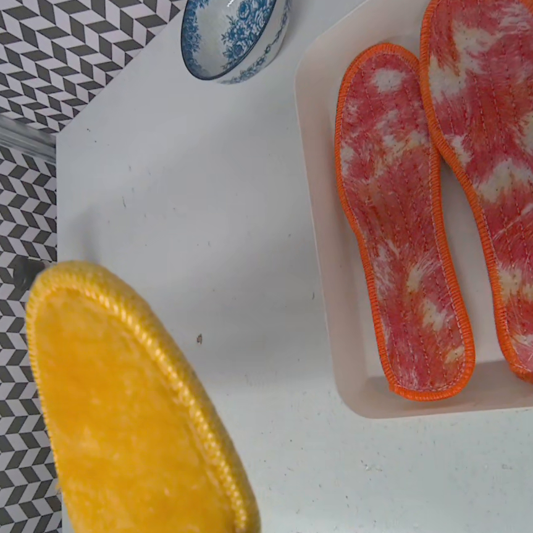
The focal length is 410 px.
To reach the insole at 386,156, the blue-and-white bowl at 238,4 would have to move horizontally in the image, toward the right.
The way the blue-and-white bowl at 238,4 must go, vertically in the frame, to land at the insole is down.
